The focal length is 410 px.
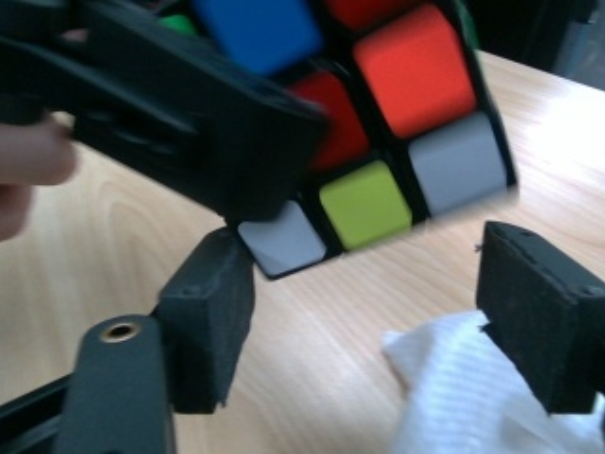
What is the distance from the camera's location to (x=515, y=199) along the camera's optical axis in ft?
0.868

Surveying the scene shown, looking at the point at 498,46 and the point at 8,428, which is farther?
the point at 498,46

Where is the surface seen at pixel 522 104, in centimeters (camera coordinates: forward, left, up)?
(38.3, -21.4, 11.9)

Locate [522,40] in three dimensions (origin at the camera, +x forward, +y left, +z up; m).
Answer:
(1.164, -0.653, 0.553)

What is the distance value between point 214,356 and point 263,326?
0.112m

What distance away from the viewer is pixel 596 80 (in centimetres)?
149.1

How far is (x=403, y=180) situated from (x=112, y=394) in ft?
0.180

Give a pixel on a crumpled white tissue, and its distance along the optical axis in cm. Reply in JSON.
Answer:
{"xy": [473, 398], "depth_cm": 15.4}

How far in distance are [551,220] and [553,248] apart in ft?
0.592

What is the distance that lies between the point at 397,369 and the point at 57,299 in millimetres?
168

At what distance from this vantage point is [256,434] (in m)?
0.156

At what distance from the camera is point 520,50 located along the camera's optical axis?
46.41 inches

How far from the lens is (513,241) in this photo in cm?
10.0

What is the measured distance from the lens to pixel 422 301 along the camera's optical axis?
201mm

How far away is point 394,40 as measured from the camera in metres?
0.054

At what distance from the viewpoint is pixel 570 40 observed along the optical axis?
1173mm

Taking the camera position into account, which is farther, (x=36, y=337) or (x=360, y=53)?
(x=36, y=337)

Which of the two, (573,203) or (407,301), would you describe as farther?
(573,203)
